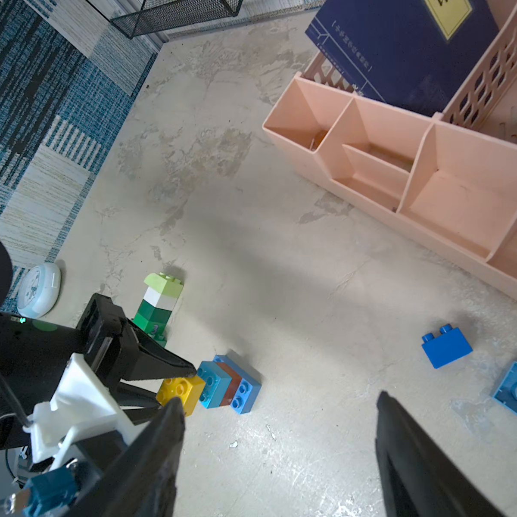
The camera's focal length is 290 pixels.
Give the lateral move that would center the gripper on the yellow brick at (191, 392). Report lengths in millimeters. 80 millimeters to the left
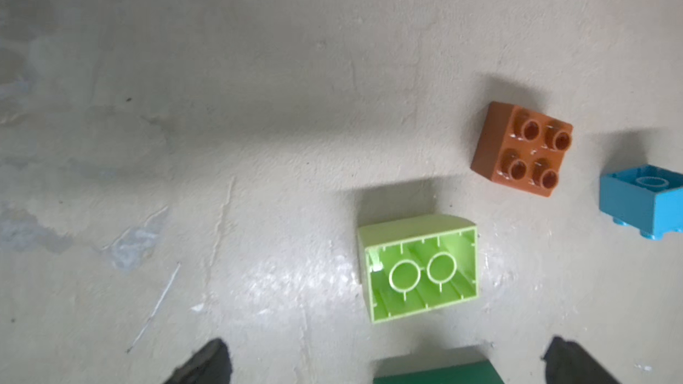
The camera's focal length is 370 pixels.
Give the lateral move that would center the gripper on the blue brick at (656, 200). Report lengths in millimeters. 114 millimeters to the right
